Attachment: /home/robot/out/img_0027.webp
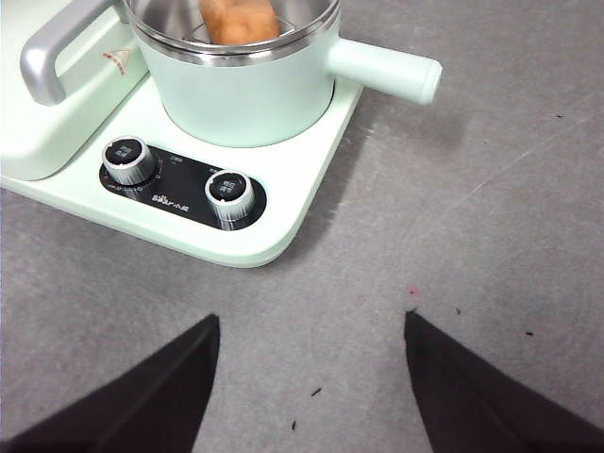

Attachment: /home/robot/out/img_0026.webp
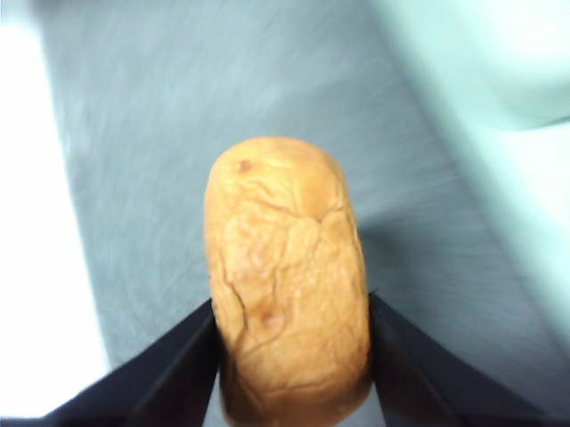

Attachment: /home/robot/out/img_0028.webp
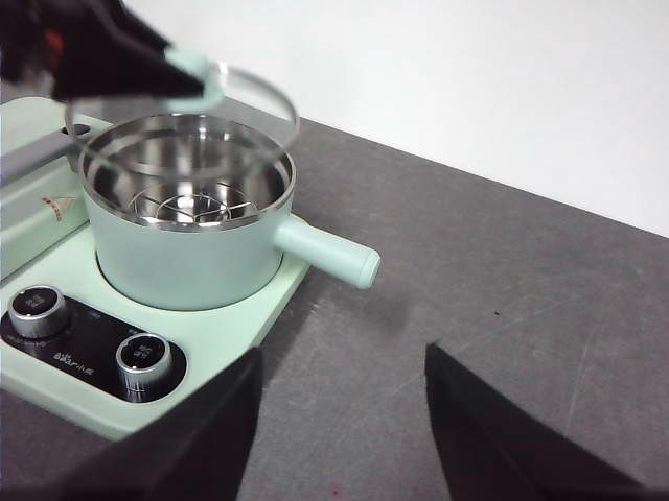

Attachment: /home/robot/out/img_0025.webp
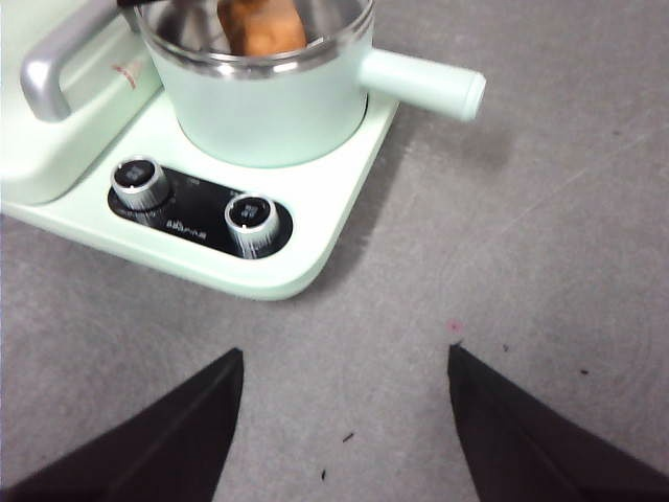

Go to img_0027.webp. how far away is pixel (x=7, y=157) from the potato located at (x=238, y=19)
193mm

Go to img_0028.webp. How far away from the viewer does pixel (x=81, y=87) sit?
281mm

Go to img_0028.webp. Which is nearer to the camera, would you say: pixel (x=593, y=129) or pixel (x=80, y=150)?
pixel (x=80, y=150)

